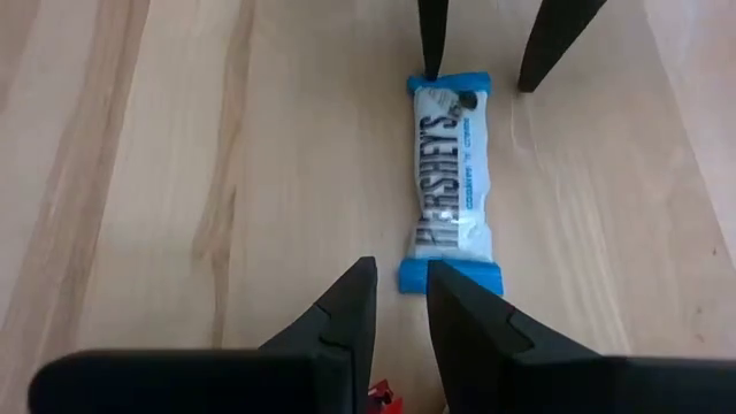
### Could you estimate how far the spot at <662, 87> is from the camera? Roughly is fine. Write numbers in words.
one hundred sixty-four millimetres

### How far away from the viewer does the spot at <138, 392> sit? Roughly is fine. Write numbers in words.
thirty-five millimetres

### whats closer to the camera the spot at <442, 306> or the spot at <138, 20>
the spot at <442, 306>

### Which one's further back, the spot at <659, 173> or the spot at <212, 328>?
the spot at <659, 173>

### The spot at <462, 332> — depth? Roughly is fine. Write numbers in words.
seventy-seven millimetres

### Please give distance of the spot at <442, 306> from the spot at <462, 332>. Roughly is fine. Write numbers in words.
thirteen millimetres

